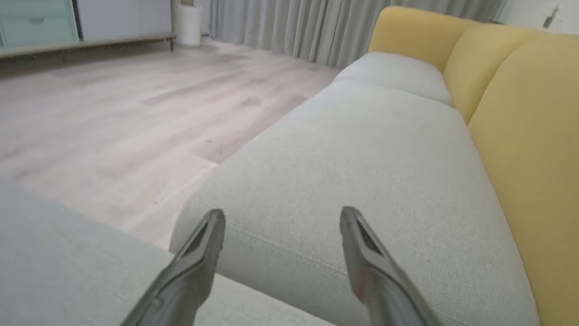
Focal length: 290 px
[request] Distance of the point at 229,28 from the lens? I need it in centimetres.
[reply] 361.6 centimetres.
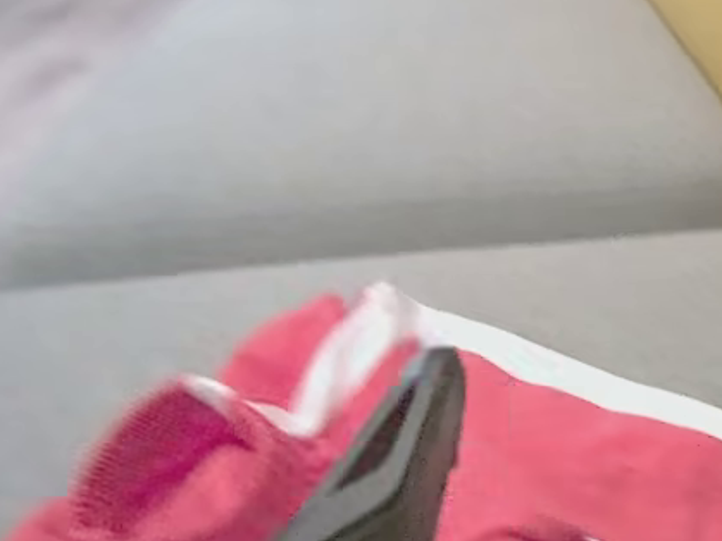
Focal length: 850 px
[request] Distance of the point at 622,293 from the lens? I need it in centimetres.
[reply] 37.8 centimetres.
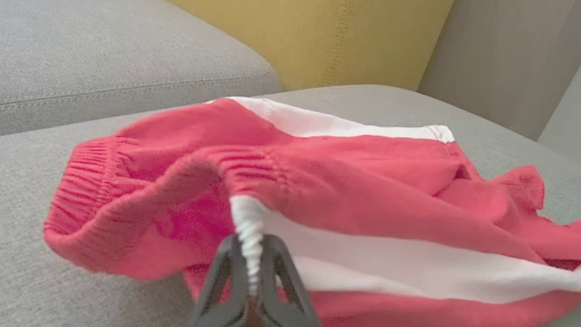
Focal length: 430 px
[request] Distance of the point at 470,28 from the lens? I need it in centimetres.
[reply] 86.2 centimetres.
